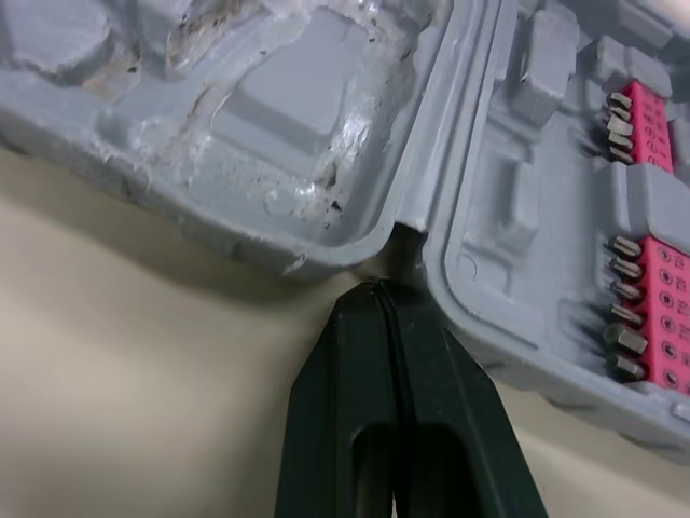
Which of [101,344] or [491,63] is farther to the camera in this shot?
[491,63]

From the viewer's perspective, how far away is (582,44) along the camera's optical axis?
0.615 feet

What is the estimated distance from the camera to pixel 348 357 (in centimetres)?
6.5

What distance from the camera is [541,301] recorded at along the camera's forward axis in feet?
0.36

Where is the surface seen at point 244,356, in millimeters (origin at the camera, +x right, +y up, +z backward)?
(-21, -21, -91)

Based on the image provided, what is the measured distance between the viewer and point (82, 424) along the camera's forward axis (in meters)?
0.08

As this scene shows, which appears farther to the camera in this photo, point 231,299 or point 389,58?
point 389,58

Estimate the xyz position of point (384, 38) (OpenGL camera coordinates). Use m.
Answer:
(0.013, 0.068, -0.131)

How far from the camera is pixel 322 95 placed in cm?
11.7

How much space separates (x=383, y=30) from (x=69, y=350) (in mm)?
123

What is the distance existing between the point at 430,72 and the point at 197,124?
63 millimetres

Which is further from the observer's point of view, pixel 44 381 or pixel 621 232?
pixel 621 232

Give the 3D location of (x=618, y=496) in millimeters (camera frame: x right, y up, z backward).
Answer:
(67, -58, -101)

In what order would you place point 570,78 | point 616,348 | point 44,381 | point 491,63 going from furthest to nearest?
point 570,78 → point 491,63 → point 616,348 → point 44,381

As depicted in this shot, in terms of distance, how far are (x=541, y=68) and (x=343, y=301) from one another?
11.6cm

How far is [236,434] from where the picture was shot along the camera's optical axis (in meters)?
0.08

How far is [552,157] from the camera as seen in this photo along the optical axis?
0.14 meters

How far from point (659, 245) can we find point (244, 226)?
0.12 meters

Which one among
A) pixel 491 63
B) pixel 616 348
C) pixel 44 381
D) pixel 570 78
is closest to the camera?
pixel 44 381

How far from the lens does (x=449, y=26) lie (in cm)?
12.7

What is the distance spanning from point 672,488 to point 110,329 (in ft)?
0.45

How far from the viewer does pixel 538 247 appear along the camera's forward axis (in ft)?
0.39
